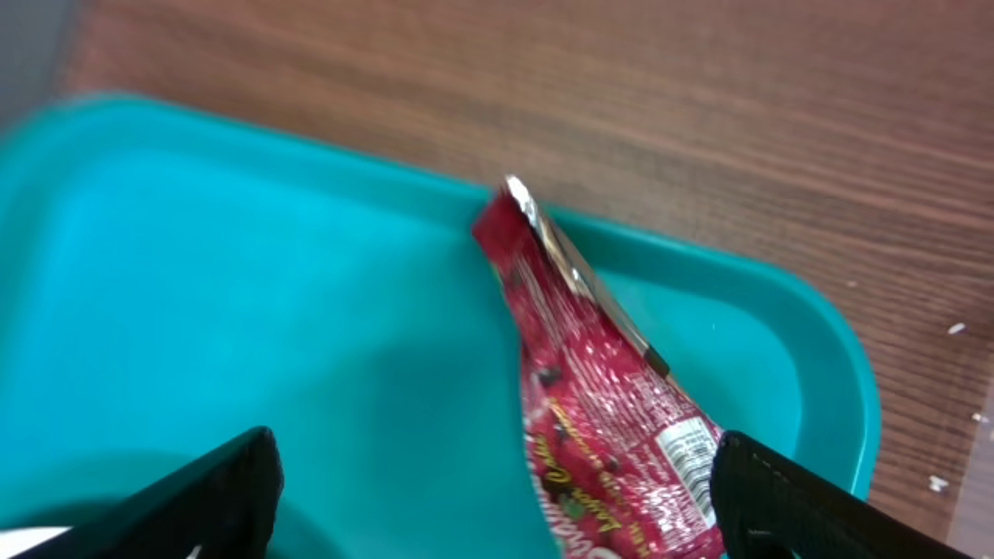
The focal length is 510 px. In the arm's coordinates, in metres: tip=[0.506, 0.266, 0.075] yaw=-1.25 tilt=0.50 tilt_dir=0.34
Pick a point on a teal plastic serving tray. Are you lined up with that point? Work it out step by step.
Teal plastic serving tray: at (250, 286)
Spot straight below the gripper: (495, 395)
Offset right in the image ≈ -0.087 m
Offset up in the image ≈ 0.037 m
Image right, in the arm's axes = (cos(yaw), sin(yaw)) = (cos(-1.25), sin(-1.25)) = (0.315, -0.949)
Image up, in the arm's axes = (-sin(yaw), cos(yaw)) = (0.949, 0.315)
Move = offset right × image right + offset up × image up = -0.087 × (0.315, -0.949) + 0.037 × (0.949, 0.315) = (0.008, 0.094) m
Target = tip + move = (0.506, 0.266) + (0.008, 0.094) = (0.514, 0.360) m
Distance to move = √(0.008² + 0.094²) = 0.094 m
Lined up (within 0.02 m)? 0.094 ≥ 0.02, so no
